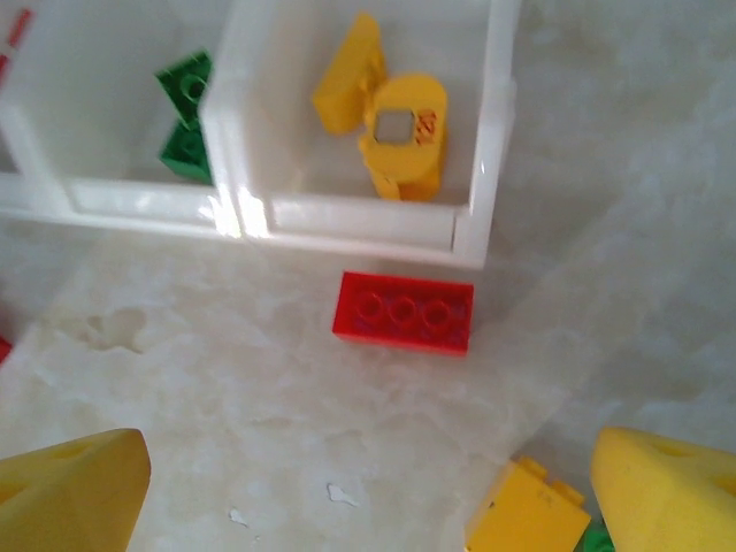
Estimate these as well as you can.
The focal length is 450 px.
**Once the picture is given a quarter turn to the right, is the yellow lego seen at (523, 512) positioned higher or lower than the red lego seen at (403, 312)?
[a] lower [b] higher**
[a]

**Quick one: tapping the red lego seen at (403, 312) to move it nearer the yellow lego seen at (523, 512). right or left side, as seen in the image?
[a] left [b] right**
[a]

